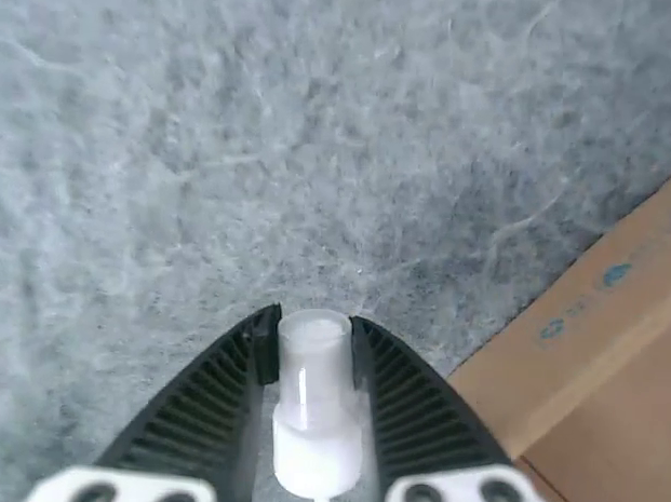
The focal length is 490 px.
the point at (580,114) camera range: 6 inches.
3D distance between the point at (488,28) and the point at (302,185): 3 inches.
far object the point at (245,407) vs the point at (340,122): The point at (340,122).
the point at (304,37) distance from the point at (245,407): 5 inches.
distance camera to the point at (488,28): 6 inches.
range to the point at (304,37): 6 inches.
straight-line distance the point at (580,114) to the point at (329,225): 4 inches.
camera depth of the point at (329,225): 7 inches.
